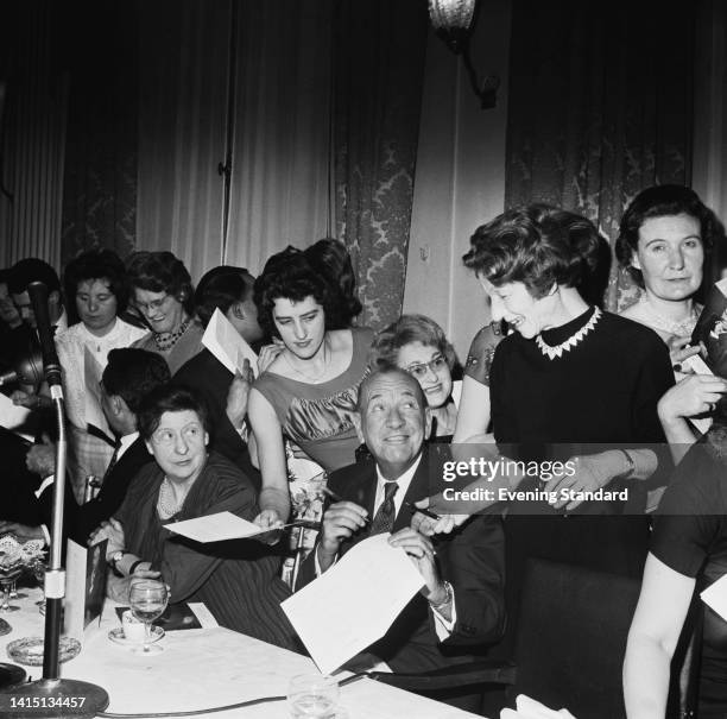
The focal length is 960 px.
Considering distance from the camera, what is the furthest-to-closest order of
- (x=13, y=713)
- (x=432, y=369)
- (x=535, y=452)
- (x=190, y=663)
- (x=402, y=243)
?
(x=402, y=243) > (x=432, y=369) > (x=535, y=452) > (x=190, y=663) > (x=13, y=713)

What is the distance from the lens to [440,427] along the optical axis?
9.67 ft

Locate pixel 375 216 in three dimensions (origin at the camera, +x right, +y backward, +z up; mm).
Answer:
(53, -4082, 605)

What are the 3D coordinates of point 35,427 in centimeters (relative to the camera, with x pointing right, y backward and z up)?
(-128, -374, -26)

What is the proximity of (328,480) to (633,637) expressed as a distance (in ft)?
3.69

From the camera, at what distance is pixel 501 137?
4.05m

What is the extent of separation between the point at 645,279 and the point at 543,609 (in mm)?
924

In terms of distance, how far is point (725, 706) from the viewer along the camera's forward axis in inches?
72.4

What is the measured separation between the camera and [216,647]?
6.45 ft

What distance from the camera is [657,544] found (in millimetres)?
1693

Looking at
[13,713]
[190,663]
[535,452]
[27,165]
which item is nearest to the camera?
[13,713]

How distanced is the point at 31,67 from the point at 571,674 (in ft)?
16.8

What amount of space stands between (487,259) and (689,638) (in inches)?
36.9

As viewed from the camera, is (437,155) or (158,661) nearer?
(158,661)

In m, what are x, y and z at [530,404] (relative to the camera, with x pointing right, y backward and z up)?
(0.40, -2.33, -0.11)

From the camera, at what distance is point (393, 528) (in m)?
2.36

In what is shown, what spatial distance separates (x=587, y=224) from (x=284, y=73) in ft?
9.00

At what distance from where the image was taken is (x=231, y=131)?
512 cm

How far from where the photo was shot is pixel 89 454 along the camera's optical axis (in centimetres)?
377

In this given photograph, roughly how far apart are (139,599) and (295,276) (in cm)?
130

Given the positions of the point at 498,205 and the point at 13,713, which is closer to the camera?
the point at 13,713

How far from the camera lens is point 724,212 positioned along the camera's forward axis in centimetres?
329
